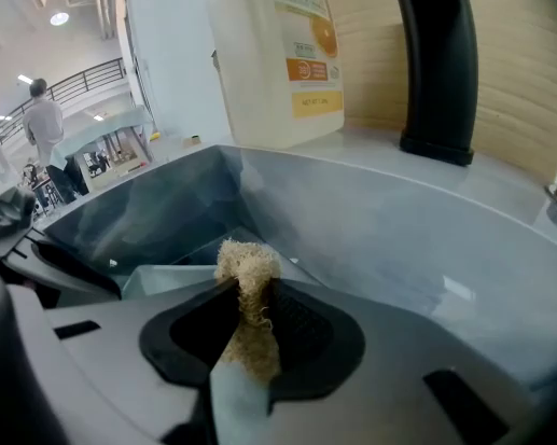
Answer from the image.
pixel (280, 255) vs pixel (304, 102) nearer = pixel (304, 102)
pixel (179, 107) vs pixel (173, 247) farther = pixel (179, 107)
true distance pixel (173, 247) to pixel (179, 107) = 86 cm
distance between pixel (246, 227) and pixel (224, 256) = 13 cm
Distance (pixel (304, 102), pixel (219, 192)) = 16 cm
